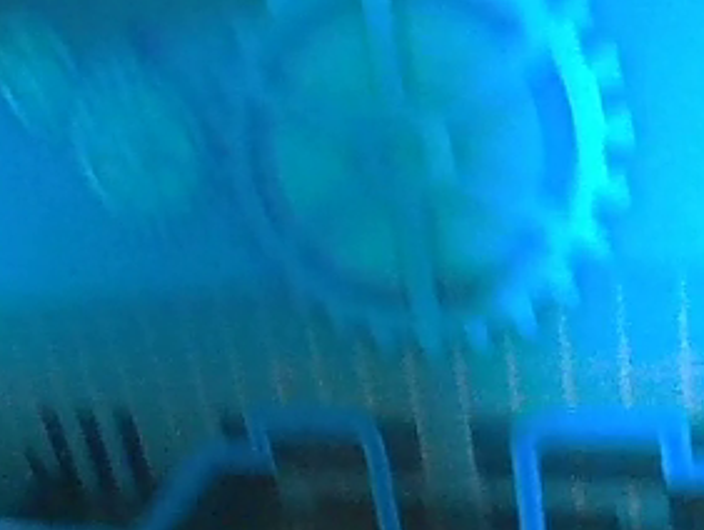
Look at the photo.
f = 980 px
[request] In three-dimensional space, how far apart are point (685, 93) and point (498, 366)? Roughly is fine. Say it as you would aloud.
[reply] twenty-one centimetres
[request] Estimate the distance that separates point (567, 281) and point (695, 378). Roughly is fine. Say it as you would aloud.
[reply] ten centimetres
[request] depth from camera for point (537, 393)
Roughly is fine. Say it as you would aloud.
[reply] sixty-nine centimetres
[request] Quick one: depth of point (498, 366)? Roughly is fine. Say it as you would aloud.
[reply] seventy centimetres
